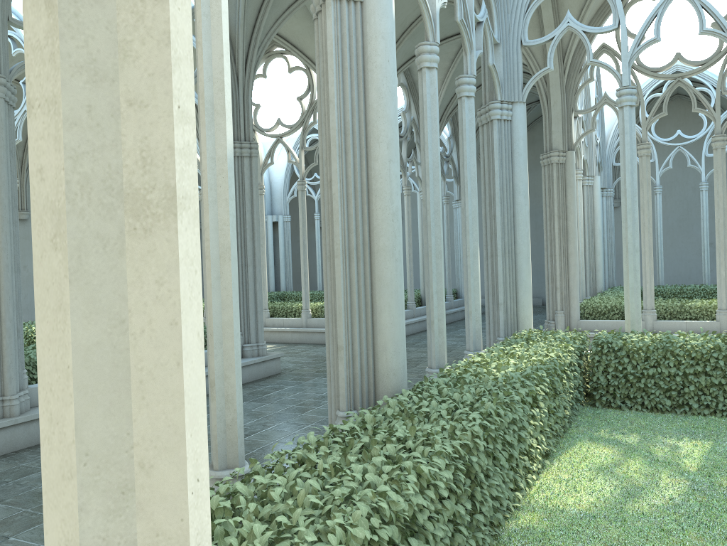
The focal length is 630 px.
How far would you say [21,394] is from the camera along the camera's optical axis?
7013 mm

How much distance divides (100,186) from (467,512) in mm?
3419

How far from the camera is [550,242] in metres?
13.1

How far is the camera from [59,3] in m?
0.63

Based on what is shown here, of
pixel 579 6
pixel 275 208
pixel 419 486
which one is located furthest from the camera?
pixel 275 208

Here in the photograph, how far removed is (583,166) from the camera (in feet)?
55.8

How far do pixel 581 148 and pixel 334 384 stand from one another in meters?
12.8

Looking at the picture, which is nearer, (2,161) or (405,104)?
(2,161)

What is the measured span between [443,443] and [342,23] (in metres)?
3.06

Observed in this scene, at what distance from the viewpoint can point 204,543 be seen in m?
0.69

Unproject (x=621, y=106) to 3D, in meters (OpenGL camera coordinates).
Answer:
(3.37, 2.17, -8.22)

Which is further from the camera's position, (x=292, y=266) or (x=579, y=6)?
(x=292, y=266)

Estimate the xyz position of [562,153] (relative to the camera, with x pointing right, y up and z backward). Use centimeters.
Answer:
(406, 243, -1284)

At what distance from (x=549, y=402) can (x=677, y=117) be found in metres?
21.4

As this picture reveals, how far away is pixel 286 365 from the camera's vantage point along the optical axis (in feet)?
40.0

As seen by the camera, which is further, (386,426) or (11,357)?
(11,357)

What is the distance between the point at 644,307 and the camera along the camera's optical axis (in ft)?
40.8

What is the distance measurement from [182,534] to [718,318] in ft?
43.0

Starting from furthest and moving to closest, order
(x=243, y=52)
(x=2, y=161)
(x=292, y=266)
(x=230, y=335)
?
(x=292, y=266)
(x=243, y=52)
(x=2, y=161)
(x=230, y=335)

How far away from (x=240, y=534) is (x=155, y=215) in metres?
1.98

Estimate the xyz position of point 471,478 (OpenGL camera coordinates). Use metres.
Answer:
(0.66, -1.26, -3.87)

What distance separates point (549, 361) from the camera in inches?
231

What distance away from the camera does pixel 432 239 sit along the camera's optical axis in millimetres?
6312
